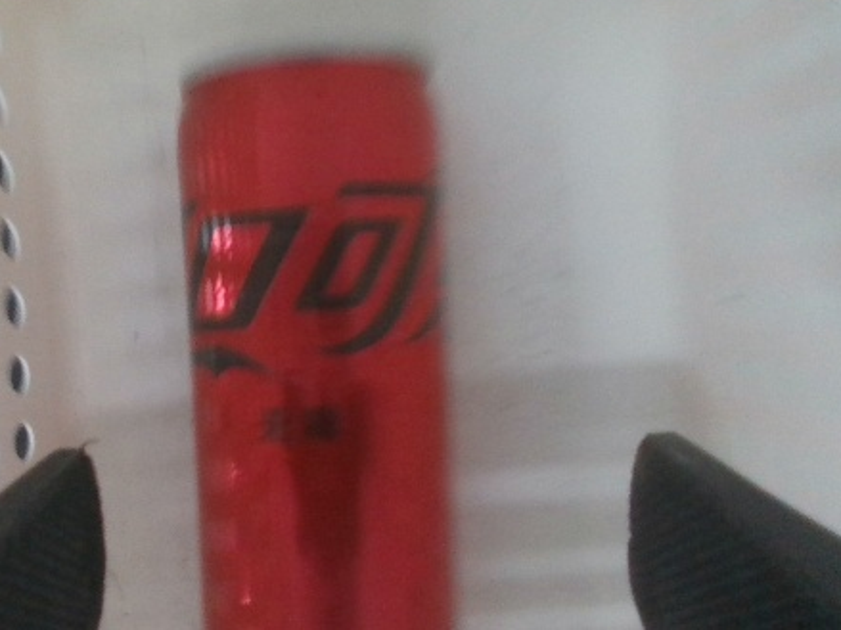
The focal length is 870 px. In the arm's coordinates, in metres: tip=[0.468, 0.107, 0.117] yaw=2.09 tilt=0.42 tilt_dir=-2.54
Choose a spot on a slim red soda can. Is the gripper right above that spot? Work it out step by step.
Slim red soda can: pixel (307, 326)
Going straight down, the gripper lands at: (373, 442)
Error right in the picture ≈ -0.012 m
Error up in the picture ≈ 0.024 m
Picture right, in the arm's axes = (cos(yaw), sin(yaw)) = (cos(2.09), sin(2.09)) = (-0.496, 0.868)
Picture up, in the arm's axes = (-sin(yaw), cos(yaw)) = (-0.868, -0.496)
Move = error right × picture right + error up × picture up = -0.012 × (-0.496, 0.868) + 0.024 × (-0.868, -0.496) = (-0.015, -0.022) m
Target = tip + move = (0.468, 0.107) + (-0.015, -0.022) = (0.453, 0.085) m
Distance to move = √((-0.015)² + (-0.022)²) = 0.027 m
Lined up (within 0.02 m)? 0.027 ≥ 0.02, so no
